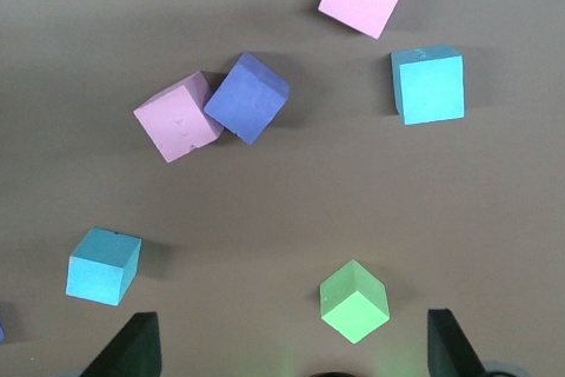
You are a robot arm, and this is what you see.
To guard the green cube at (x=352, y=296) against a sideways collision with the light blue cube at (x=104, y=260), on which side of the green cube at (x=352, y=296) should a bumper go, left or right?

Left

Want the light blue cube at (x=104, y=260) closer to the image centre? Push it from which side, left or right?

Left

